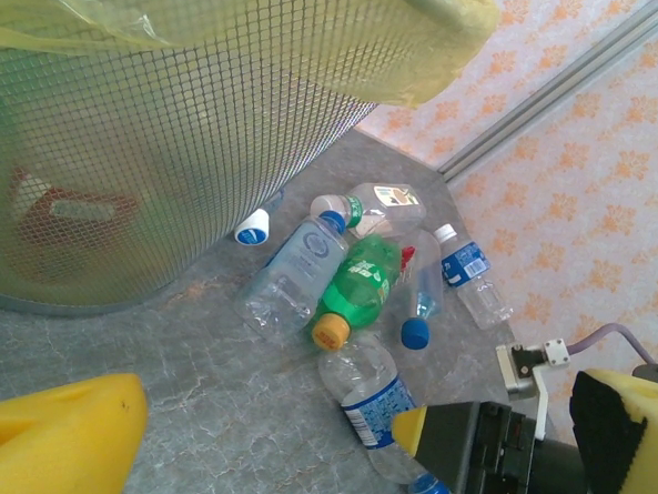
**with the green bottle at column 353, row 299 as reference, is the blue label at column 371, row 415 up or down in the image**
Down.

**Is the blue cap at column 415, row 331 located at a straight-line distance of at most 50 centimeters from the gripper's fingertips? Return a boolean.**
True

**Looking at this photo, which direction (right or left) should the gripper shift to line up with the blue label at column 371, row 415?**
Right.

